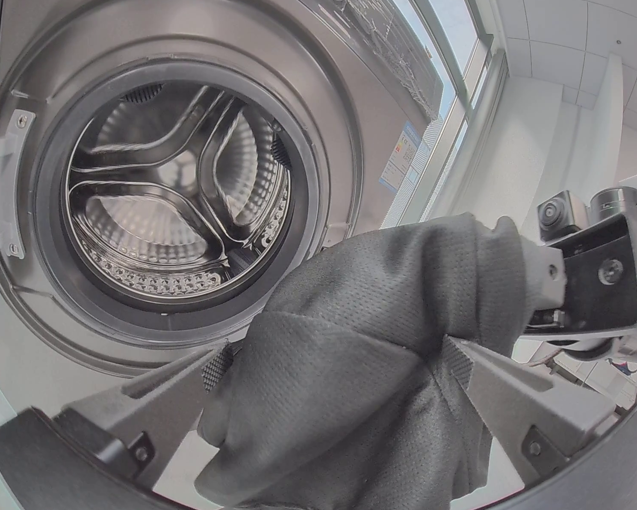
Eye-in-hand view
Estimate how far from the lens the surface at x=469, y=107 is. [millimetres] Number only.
1672
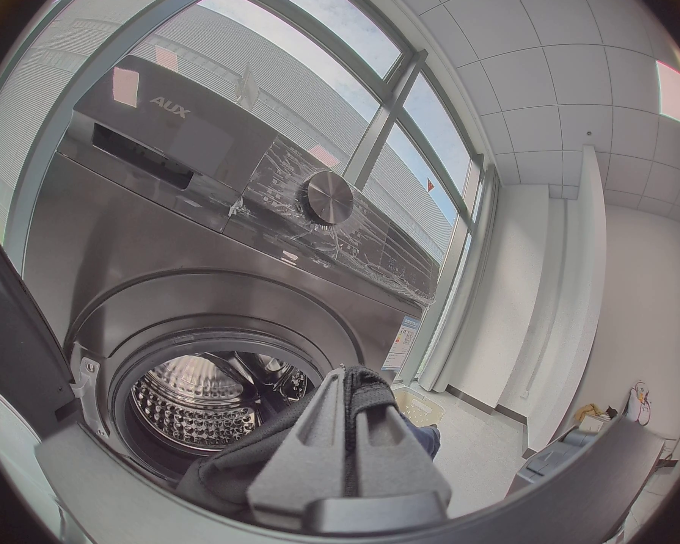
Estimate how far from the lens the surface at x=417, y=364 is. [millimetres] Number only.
1896
